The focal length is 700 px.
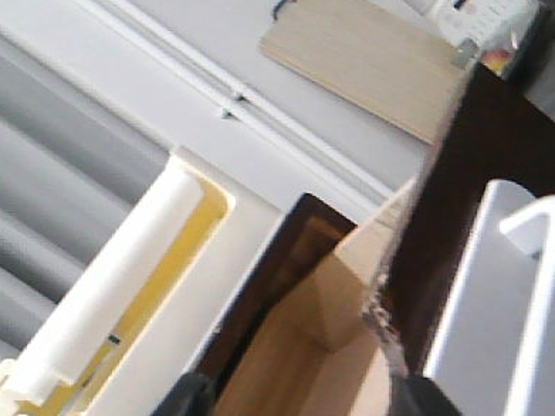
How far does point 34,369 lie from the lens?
304mm

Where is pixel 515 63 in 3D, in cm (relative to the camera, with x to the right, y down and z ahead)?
(36.3, -22.0, 106.4)

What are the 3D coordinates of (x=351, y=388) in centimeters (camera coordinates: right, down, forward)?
(4.1, 9.9, 38.2)

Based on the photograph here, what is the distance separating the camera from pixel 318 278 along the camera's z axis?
1.356 ft

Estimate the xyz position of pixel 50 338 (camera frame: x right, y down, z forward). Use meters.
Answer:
(-0.100, 0.058, 0.313)

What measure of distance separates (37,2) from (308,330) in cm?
85.0

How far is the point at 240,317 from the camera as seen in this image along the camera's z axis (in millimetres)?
341

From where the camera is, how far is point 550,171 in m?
0.269

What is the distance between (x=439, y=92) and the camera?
4.303ft

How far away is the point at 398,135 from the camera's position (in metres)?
1.260

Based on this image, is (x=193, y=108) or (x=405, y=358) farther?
(x=193, y=108)

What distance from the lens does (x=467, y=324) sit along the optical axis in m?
0.202

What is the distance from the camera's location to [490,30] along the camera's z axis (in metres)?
1.177

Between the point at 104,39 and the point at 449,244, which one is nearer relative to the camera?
the point at 449,244

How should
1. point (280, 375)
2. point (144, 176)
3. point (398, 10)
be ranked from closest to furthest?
1. point (280, 375)
2. point (144, 176)
3. point (398, 10)

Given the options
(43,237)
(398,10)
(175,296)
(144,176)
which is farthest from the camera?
(398,10)

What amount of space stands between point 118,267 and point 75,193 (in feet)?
2.182

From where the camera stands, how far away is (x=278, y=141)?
112.6 cm

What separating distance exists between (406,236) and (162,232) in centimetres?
17.2

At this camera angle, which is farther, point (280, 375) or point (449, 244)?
point (280, 375)

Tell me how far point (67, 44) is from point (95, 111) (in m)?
0.119

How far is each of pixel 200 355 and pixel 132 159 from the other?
2.476 ft

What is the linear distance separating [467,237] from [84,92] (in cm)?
92.5
